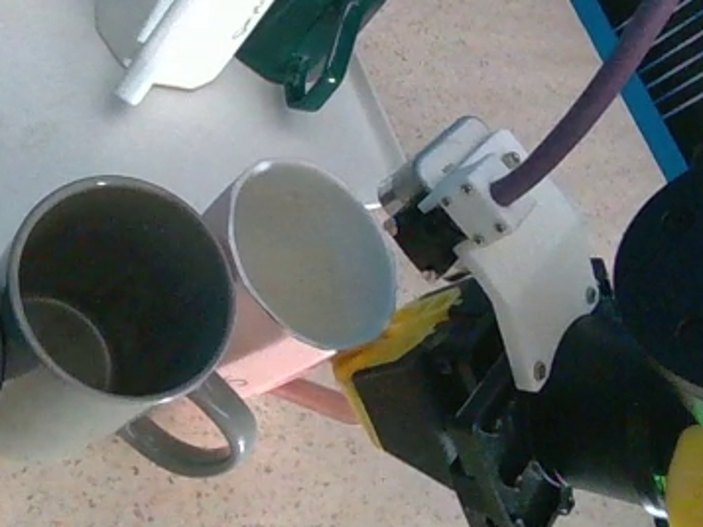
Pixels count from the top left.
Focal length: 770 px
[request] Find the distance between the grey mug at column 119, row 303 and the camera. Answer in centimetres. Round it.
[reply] Close to 33 centimetres.
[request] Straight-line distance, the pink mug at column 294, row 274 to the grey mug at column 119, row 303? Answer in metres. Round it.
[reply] My estimate is 0.08 metres.
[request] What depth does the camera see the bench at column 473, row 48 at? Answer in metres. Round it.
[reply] Somewhere near 0.65 metres.
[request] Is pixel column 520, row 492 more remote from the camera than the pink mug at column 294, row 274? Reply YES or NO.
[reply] NO.
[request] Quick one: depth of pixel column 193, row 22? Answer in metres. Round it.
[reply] I'd estimate 0.38 metres.
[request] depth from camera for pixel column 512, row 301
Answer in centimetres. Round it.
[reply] Depth: 24 centimetres.
